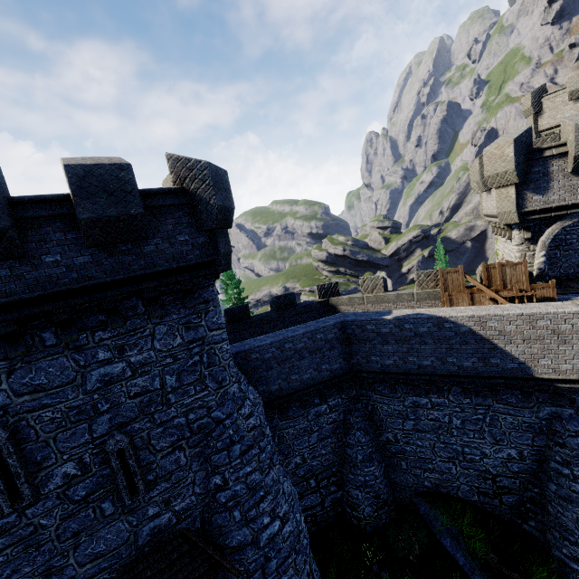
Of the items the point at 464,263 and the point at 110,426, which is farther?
the point at 464,263

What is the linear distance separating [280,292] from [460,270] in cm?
6239

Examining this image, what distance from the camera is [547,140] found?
15984 mm

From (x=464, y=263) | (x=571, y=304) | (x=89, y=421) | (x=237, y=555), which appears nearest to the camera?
(x=89, y=421)

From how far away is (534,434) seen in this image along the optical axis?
11688 mm

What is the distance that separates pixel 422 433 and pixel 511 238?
10.4 metres

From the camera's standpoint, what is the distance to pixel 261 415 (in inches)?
406

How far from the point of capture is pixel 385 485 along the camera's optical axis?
14281 millimetres

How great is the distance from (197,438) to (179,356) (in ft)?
9.03

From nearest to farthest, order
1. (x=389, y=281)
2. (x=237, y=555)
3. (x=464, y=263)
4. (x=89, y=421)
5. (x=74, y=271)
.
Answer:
(x=74, y=271) → (x=89, y=421) → (x=237, y=555) → (x=389, y=281) → (x=464, y=263)

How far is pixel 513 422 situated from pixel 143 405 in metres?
14.0

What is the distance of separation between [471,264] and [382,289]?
6898cm

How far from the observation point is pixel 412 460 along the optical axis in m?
14.2

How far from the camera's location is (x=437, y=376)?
12414 millimetres

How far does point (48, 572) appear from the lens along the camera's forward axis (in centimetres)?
722

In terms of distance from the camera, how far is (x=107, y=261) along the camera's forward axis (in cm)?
721

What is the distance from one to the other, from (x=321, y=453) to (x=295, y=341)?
6264 millimetres

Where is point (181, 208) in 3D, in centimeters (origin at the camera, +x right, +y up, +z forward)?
(-304, 228, 814)

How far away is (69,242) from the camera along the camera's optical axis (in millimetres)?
6773

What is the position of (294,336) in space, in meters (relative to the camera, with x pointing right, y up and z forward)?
(0.22, -2.08, 12.70)

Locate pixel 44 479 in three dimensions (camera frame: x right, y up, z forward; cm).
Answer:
(-600, -467, 710)

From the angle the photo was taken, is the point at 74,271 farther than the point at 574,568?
No

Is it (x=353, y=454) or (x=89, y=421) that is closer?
(x=89, y=421)
